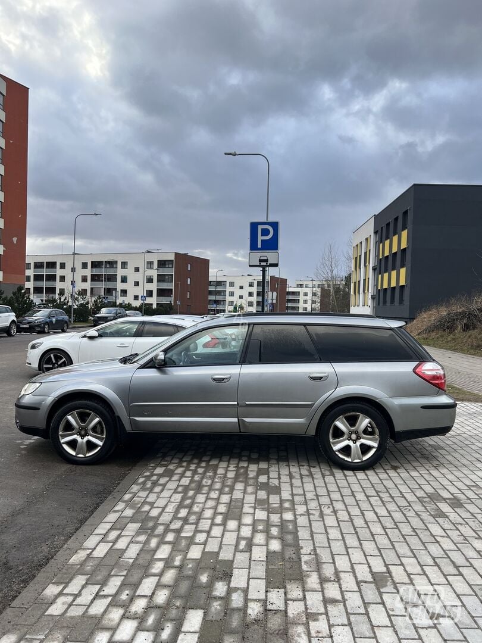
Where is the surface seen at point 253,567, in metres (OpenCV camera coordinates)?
(0.08, 1.56, 3.17)

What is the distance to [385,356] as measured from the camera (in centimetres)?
529

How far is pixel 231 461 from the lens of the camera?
5.43 metres

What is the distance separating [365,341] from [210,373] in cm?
169

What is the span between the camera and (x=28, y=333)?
103 feet

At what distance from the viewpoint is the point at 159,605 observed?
2754mm

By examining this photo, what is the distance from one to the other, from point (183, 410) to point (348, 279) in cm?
7382

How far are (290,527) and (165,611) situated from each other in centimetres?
134

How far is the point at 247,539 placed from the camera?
3566mm

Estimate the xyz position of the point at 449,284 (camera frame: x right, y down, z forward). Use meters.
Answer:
(15.49, -2.72, 37.00)

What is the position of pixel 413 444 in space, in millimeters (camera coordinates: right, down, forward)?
(2190, 1562, 6332)

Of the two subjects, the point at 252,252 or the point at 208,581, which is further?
the point at 252,252

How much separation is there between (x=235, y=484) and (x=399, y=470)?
1.78m

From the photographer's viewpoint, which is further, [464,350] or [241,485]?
[464,350]

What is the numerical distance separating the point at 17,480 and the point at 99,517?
55.9 inches

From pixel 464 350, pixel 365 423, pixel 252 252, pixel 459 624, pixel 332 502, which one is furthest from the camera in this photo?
pixel 464 350

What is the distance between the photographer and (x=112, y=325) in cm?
1075

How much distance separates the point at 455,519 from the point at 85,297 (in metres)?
66.2

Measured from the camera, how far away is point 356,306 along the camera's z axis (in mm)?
61906

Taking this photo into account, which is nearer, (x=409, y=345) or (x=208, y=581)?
(x=208, y=581)

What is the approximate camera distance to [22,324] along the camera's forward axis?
3047 cm

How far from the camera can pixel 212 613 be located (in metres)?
2.68

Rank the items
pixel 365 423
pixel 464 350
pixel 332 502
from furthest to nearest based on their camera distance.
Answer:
pixel 464 350 → pixel 365 423 → pixel 332 502
